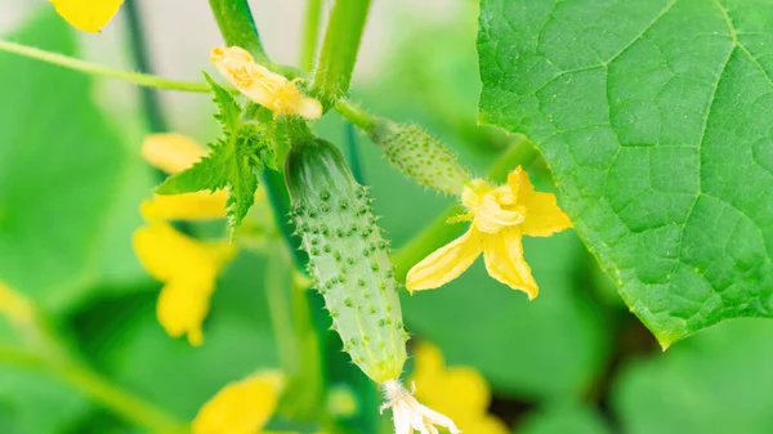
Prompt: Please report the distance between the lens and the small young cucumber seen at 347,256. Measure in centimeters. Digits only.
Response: 31.5

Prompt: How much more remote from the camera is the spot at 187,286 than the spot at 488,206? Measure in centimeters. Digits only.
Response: 8.6

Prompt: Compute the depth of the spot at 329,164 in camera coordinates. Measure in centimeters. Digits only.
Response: 31.9

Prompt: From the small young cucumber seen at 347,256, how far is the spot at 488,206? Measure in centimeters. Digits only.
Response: 3.5

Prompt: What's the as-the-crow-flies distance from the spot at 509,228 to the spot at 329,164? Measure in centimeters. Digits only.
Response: 4.4

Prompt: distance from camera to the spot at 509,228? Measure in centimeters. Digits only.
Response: 32.3

